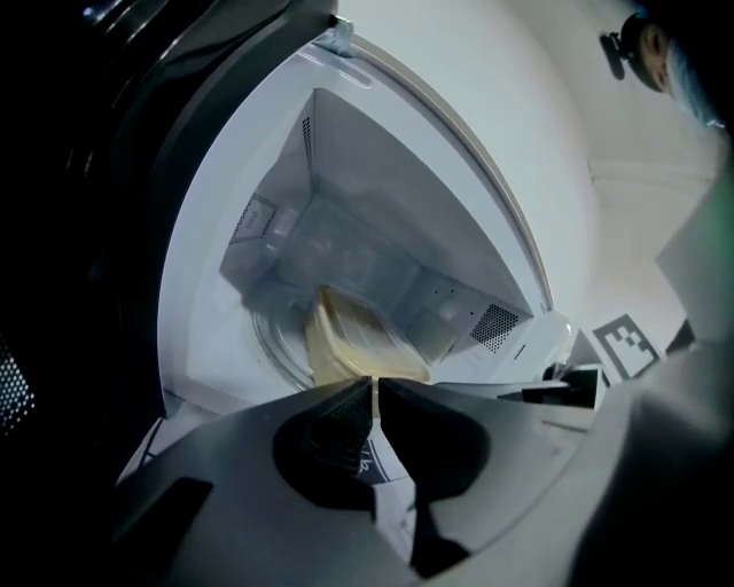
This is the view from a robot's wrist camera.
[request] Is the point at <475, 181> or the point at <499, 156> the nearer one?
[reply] The point at <475, 181>.
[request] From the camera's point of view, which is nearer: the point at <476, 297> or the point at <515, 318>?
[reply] The point at <515, 318>.
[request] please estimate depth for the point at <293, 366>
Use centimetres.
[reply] 13.7 cm.
